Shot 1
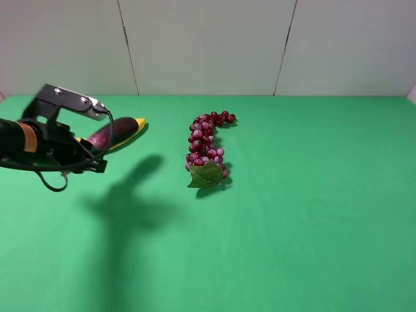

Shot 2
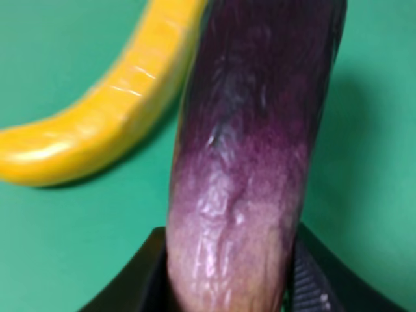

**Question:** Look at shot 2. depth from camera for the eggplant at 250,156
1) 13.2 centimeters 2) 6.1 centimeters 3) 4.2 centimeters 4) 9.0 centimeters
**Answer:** 4

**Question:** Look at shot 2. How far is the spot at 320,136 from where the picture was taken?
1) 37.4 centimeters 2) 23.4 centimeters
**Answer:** 2

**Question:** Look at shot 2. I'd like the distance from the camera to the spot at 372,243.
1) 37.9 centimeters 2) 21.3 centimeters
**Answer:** 2

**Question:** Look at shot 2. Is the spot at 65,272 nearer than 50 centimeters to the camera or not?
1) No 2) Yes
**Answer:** 2

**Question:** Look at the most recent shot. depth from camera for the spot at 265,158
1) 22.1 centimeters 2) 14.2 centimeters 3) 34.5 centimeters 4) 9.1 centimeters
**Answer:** 4

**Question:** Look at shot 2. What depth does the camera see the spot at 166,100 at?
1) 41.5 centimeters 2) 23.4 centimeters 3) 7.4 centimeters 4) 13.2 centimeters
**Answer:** 2

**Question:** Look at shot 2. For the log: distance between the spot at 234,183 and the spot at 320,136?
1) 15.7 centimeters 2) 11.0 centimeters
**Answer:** 1

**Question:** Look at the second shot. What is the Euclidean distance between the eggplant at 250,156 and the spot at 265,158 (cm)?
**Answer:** 0.4 centimeters.

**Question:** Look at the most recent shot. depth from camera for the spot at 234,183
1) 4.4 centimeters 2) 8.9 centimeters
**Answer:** 2

